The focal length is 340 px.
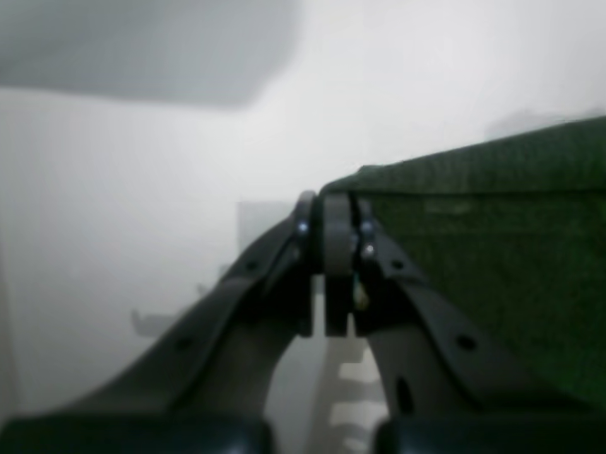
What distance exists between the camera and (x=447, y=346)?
0.059 meters

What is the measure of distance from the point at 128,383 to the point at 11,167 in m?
0.226

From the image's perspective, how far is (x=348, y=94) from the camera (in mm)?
158

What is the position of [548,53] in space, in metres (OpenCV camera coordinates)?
(0.102, -0.072, 0.134)

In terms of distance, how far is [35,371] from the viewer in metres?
0.255

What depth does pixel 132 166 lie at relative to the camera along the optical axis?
0.196 m

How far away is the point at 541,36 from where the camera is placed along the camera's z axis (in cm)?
13.4

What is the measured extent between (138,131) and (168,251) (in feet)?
0.220

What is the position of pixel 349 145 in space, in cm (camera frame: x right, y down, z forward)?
(2.3, -3.9, 16.3)

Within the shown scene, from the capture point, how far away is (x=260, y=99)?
0.169m

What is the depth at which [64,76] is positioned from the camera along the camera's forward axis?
19.3 cm

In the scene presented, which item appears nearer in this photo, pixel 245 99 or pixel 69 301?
pixel 245 99

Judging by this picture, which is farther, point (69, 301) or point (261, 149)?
point (69, 301)

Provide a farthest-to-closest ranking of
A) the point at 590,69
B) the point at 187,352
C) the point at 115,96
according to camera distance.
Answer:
the point at 115,96 > the point at 590,69 > the point at 187,352

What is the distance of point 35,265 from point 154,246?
0.090 meters

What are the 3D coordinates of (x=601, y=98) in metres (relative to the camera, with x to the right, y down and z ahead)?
(0.124, -0.053, 0.132)

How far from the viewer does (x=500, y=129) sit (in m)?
0.144

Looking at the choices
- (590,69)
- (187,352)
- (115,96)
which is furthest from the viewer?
(115,96)

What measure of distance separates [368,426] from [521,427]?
7.33 inches

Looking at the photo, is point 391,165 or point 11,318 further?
point 11,318

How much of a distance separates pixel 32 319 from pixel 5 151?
11.1cm

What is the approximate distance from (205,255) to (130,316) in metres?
0.070

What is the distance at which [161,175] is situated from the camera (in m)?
0.193
